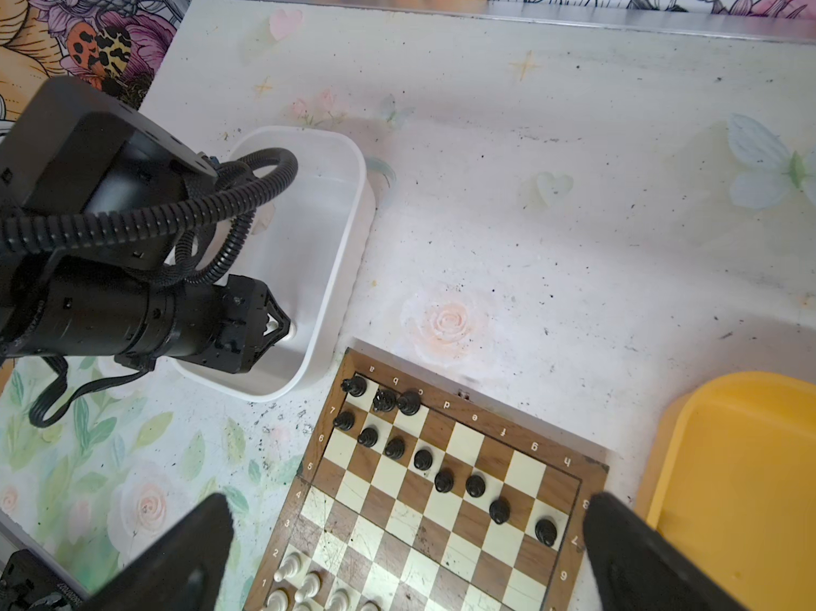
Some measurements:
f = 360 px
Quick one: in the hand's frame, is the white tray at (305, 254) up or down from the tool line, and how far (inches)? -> Down 1.9 in.
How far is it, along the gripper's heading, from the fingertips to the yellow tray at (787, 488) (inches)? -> 4.3 in.
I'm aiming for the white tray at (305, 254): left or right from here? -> Left.
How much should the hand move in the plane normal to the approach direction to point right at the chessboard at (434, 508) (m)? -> Right 0.024 m / down 0.190 m.
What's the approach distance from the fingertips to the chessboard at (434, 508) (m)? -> 0.136 m.
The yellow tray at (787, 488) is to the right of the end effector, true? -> Yes.
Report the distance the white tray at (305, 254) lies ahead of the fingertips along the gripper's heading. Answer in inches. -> 12.7 in.
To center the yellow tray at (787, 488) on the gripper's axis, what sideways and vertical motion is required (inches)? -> Right 10.7 in / down 5.3 in.
